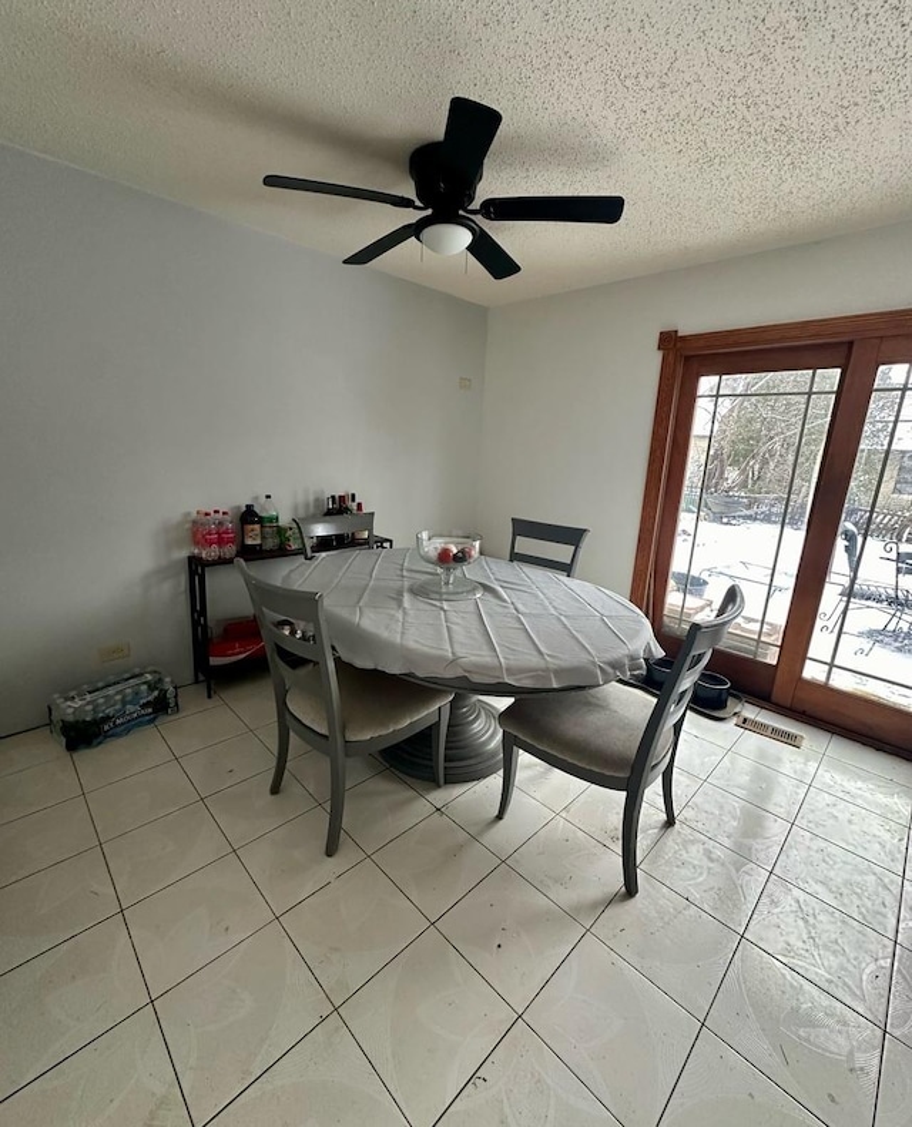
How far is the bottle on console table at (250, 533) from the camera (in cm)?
250.8
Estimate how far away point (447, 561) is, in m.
1.85
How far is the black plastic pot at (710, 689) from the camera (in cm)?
254.5
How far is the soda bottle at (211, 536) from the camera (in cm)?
240.8
